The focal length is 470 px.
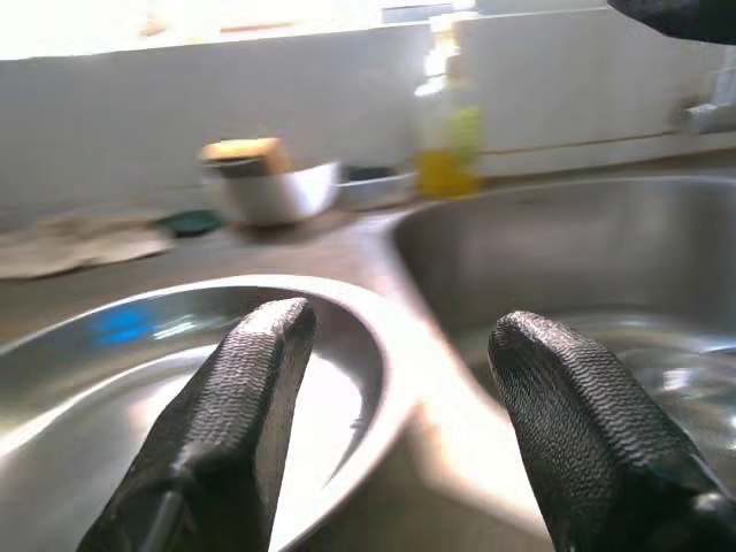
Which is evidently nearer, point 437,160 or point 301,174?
point 301,174

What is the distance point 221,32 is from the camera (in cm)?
69.6

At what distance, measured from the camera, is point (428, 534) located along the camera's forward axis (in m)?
0.136

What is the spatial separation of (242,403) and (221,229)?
45.8cm

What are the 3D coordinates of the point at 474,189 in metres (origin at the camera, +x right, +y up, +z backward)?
(0.116, 0.097, -0.545)

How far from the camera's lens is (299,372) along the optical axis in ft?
0.293

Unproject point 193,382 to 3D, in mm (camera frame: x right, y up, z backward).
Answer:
(-26, -16, -67)

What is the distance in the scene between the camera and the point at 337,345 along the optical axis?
216 millimetres

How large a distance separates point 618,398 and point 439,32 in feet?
1.691

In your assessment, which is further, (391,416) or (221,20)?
(221,20)

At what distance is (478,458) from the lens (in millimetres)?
163

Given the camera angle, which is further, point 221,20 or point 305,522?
point 221,20

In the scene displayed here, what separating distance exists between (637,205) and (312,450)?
536 mm

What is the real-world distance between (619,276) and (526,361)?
57.1cm

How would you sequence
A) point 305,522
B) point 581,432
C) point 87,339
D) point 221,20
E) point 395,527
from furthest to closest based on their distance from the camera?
point 221,20 > point 87,339 > point 395,527 > point 305,522 > point 581,432

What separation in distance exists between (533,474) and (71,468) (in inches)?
6.95

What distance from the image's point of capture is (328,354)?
0.218m

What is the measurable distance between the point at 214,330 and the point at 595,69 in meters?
0.559

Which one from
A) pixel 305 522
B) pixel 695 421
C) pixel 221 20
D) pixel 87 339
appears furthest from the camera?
pixel 221 20

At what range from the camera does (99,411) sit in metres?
0.206

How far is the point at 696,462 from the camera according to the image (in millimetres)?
57

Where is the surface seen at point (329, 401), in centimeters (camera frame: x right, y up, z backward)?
(-1.8, -5.3, -19.2)

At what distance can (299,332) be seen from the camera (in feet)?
0.292
